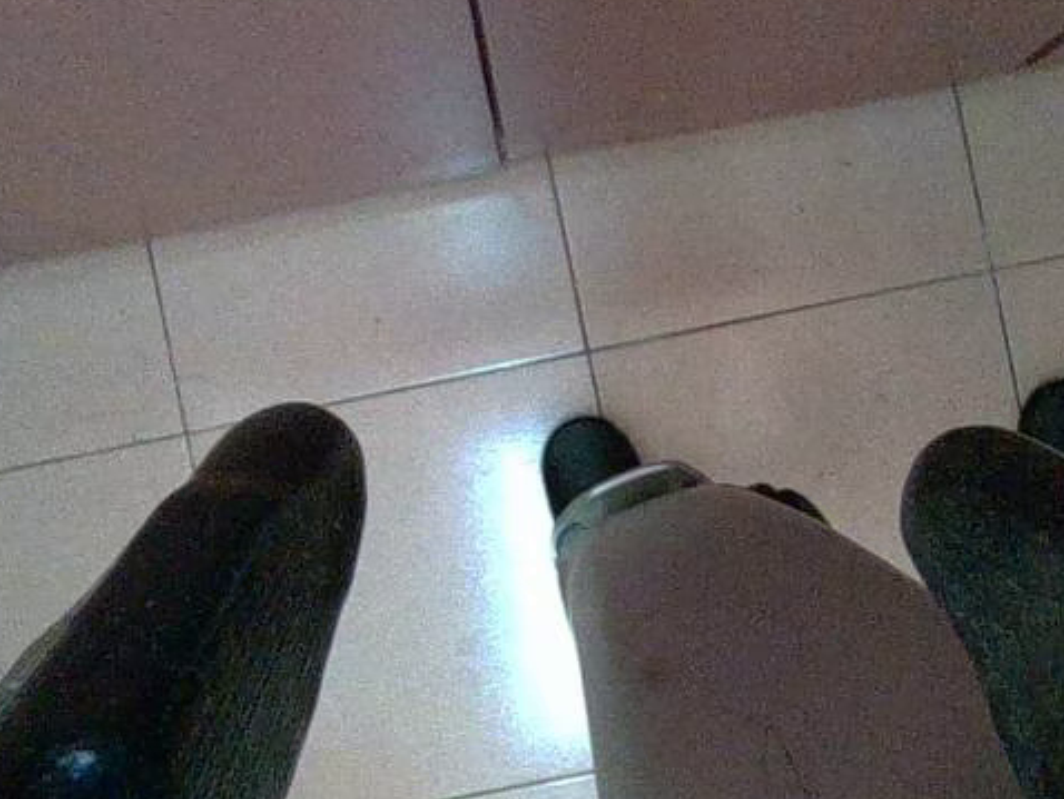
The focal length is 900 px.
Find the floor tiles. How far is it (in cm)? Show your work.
Position in the image: (419, 306)
Edges: (172, 342), (561, 256)
Apparent size = sqrt((561 - 172)^2 + (342 - 256)^2) = 398 px
Real size: about 27.3 cm
Depth = focal length * real size / apparent size = 900 * 27.3 / 398 = 61.7 cm
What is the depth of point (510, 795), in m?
0.628
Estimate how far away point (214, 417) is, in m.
0.613
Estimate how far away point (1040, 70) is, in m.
0.611
